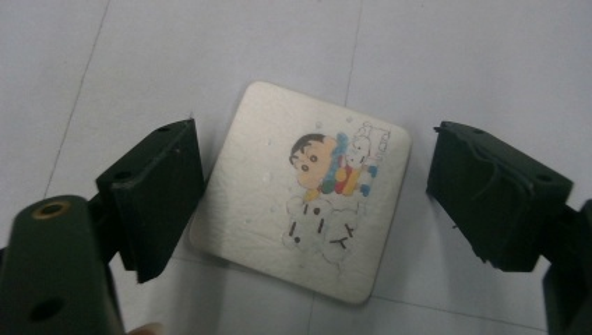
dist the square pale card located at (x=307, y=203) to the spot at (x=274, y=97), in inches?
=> 1.5
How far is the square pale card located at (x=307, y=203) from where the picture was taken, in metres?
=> 0.101
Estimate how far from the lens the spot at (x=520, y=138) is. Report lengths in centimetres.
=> 10.5
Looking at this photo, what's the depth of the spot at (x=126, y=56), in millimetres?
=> 110
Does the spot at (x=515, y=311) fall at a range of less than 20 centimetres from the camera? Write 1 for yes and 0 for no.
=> 1
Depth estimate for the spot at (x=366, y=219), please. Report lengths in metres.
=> 0.099
